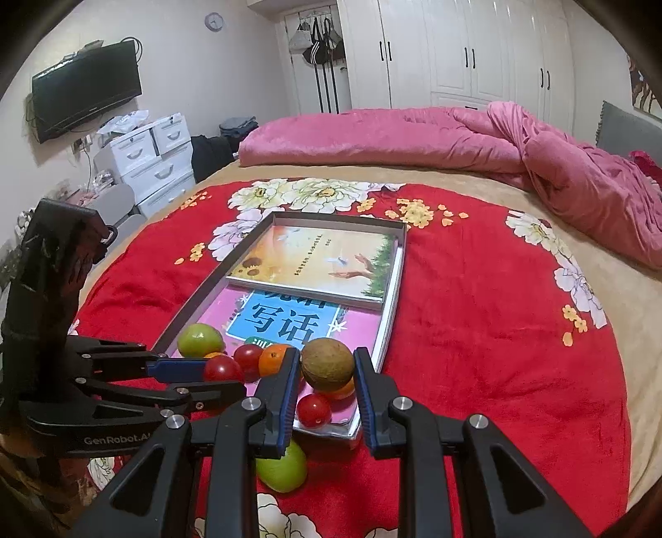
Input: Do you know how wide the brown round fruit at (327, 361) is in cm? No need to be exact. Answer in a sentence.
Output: To grasp the brown round fruit at (327, 361), the gripper must open about 2 cm.
